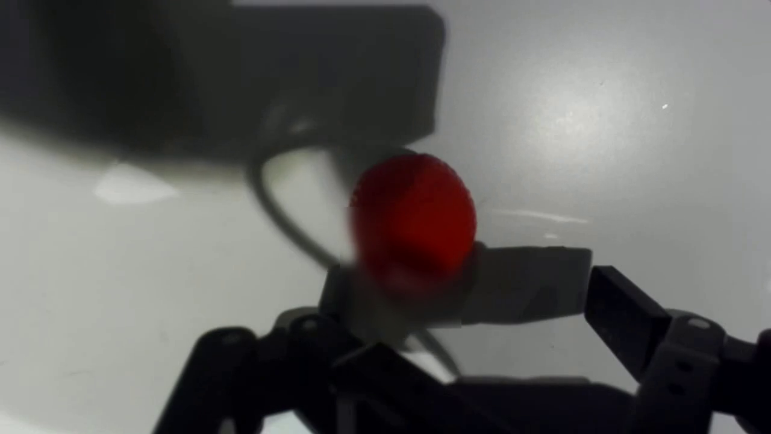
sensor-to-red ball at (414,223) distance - 5.2 inches
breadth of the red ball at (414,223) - 1.5 inches
